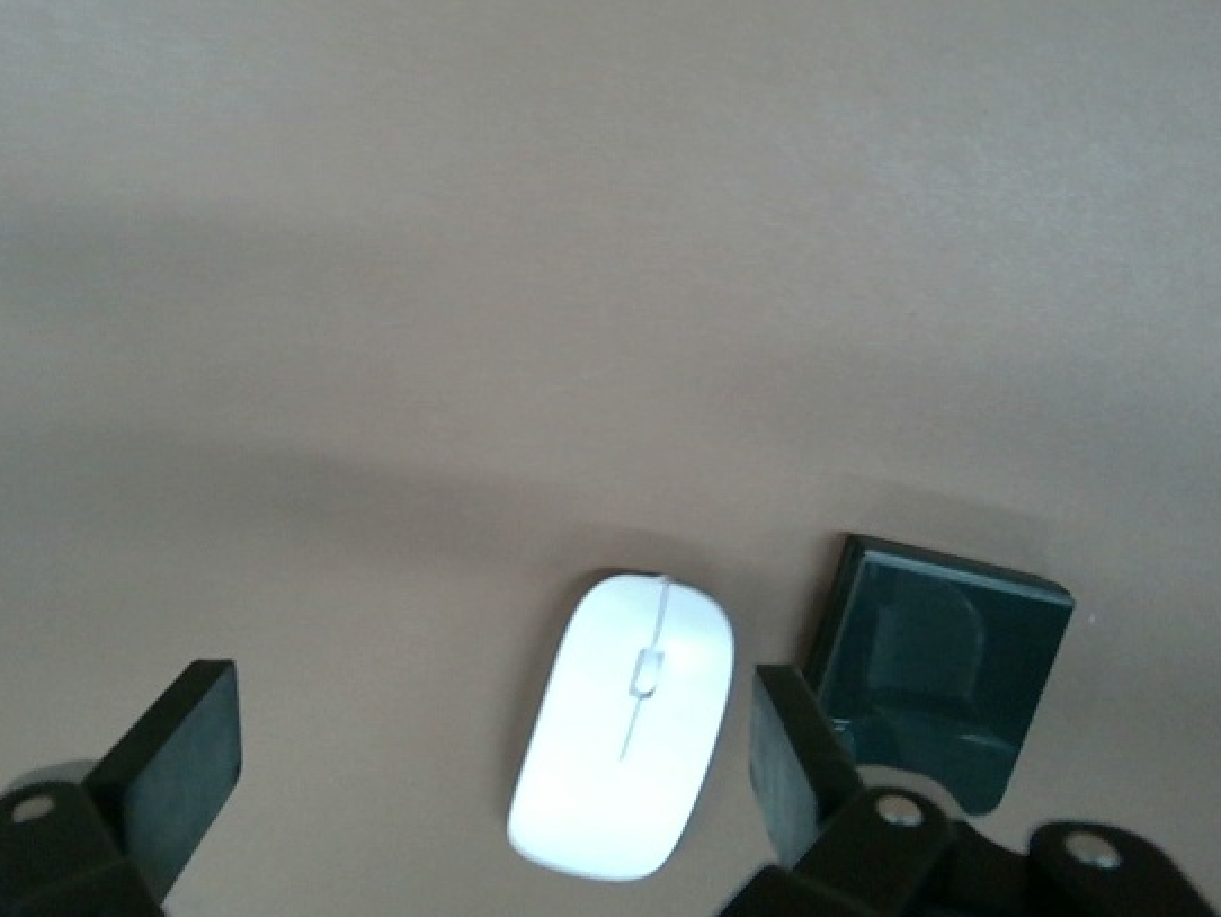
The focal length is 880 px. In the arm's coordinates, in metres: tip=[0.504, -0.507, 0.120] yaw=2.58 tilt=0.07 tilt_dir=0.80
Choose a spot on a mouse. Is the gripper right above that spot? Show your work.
Mouse: at (636, 697)
Going straight down, the gripper lands at: (524, 513)
Gap right in the image ≈ 0.035 m
Gap up in the image ≈ -0.056 m
Image right, in the arm's axes = (cos(yaw), sin(yaw)) = (cos(2.58), sin(2.58)) = (-0.846, 0.533)
Image up, in the arm's axes = (-sin(yaw), cos(yaw)) = (-0.533, -0.846)
Move = gap right × image right + gap up × image up = 0.035 × (-0.846, 0.533) + (-0.056) × (-0.533, -0.846) = (0.000, 0.066) m
Target = tip + move = (0.504, -0.507) + (0.000, 0.066) = (0.504, -0.441) m
Distance to move = √(0.000² + 0.066²) = 0.066 m
Lined up (within 0.02 m)? 0.066 ≥ 0.02, so no
